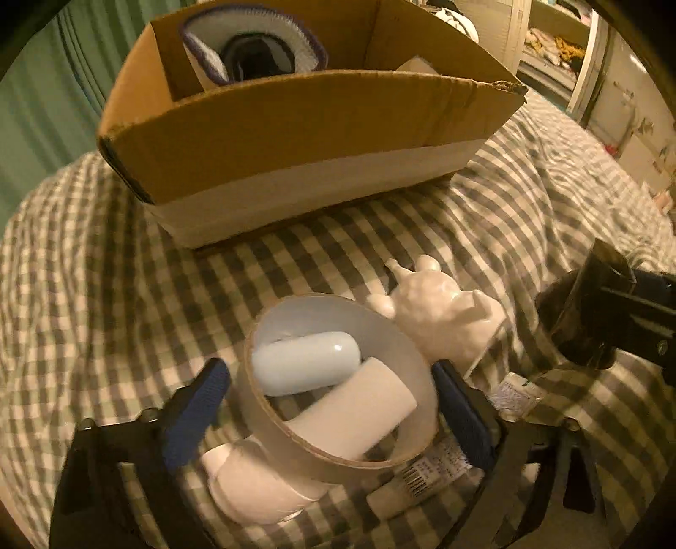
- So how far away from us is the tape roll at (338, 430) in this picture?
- 0.088 m.
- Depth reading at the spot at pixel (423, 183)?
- 0.176 m.
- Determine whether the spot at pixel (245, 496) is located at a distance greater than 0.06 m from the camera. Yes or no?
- Yes.
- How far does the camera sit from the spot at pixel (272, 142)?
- 0.079 m.
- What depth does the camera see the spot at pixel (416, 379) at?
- 0.106 m.
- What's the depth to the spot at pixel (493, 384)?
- 0.122 m.
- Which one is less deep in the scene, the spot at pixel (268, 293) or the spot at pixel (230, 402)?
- The spot at pixel (230, 402).
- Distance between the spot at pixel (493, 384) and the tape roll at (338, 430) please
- 0.098 m.
